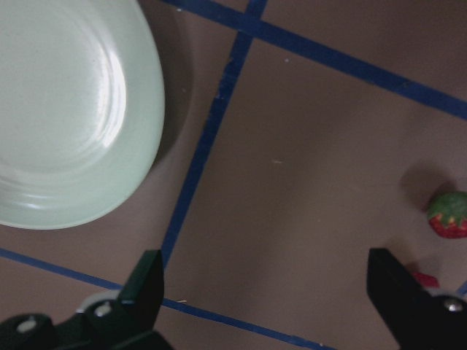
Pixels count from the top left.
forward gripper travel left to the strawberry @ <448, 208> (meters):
0.07
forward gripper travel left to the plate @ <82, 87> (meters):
0.06
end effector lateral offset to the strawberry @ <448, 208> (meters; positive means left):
-0.12
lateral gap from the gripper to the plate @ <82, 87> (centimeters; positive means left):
11
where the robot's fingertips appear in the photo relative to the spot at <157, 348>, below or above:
above
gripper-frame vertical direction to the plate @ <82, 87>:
up
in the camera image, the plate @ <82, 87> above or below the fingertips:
above
